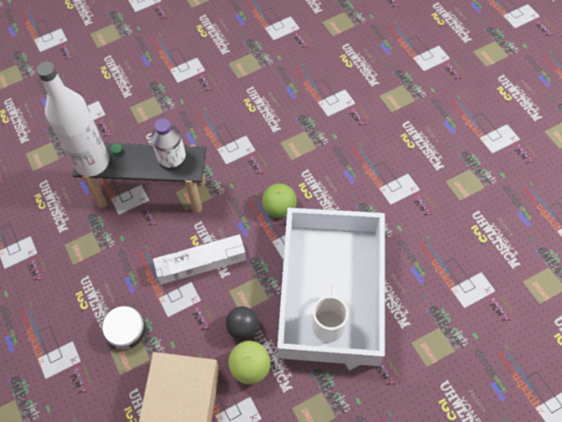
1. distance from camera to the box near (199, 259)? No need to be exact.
1.4 m
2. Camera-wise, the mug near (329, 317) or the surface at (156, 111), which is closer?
the mug near (329, 317)
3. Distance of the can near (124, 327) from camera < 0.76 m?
no
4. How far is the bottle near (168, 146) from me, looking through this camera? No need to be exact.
1.3 m
